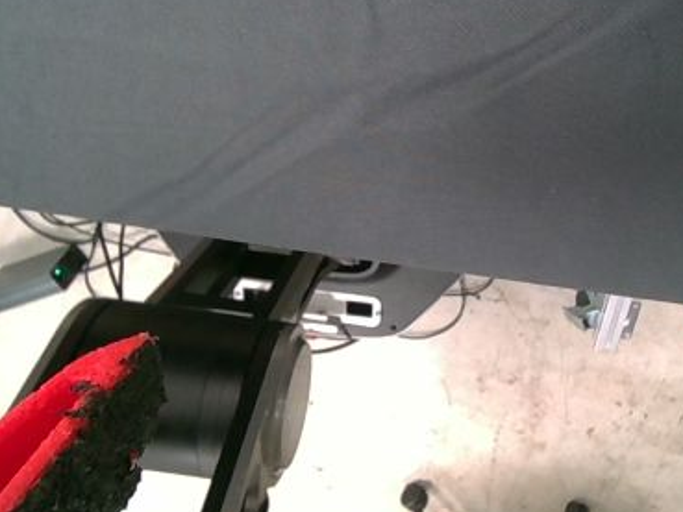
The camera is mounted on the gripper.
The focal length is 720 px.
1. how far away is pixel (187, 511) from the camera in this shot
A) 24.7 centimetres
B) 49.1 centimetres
B)
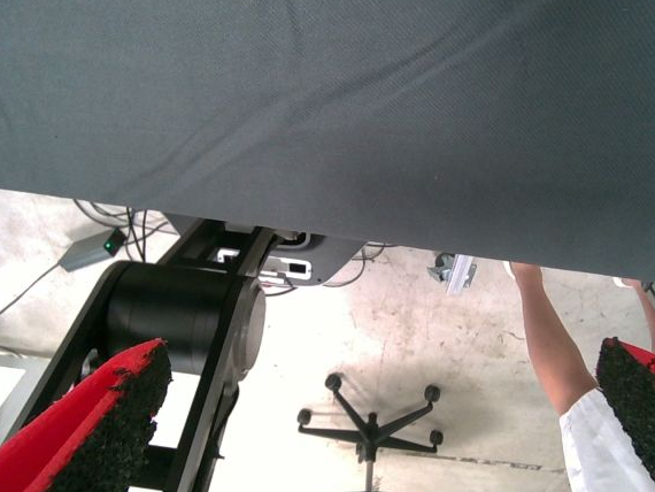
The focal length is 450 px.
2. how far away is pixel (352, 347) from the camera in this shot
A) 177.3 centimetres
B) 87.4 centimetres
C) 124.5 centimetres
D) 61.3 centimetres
A)
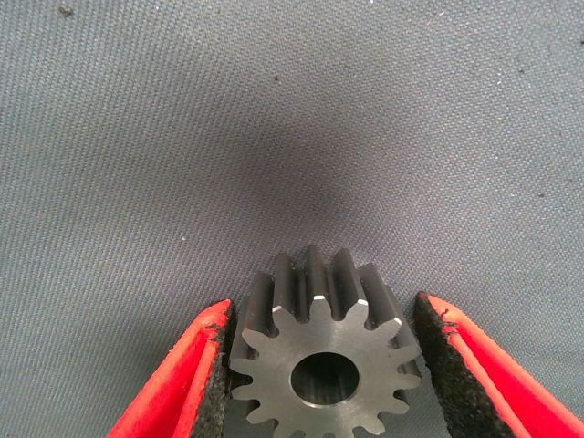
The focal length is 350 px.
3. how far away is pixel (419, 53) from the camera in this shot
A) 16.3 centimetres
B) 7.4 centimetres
B)
